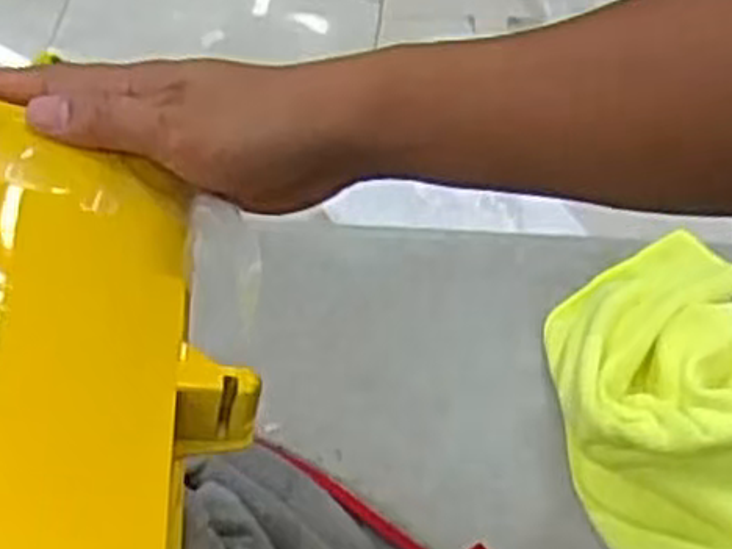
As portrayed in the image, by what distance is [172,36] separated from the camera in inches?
79.38

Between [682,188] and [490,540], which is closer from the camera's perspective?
[682,188]

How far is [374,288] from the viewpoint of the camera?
781mm

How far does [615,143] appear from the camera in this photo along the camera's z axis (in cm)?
42.8

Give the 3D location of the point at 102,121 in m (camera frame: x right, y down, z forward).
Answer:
(-0.100, -0.059, 0.435)

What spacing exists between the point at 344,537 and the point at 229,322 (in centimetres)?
18.0

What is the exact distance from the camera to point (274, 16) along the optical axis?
77.96 inches

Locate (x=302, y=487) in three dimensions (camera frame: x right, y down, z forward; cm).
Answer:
(-3.9, 13.3, 70.0)

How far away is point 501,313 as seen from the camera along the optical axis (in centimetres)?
75.9

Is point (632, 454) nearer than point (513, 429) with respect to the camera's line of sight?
Yes

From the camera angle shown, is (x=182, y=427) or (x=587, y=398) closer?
(x=182, y=427)

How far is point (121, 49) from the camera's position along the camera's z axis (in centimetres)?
199.2

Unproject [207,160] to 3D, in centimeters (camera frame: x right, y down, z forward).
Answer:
(-6.1, -4.4, 43.9)

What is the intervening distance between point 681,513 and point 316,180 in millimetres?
326

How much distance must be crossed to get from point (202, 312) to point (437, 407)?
0.18 m

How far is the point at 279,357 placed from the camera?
0.76 meters

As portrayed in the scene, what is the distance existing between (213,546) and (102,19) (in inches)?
59.74

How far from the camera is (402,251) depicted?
0.79 metres

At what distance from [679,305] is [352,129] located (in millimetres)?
318

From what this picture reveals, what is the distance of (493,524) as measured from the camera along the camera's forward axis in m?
0.68

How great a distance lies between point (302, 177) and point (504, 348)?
1.050ft

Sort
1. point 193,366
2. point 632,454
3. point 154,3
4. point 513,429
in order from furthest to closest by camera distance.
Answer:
point 154,3
point 513,429
point 632,454
point 193,366

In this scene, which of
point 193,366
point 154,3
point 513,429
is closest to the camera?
point 193,366
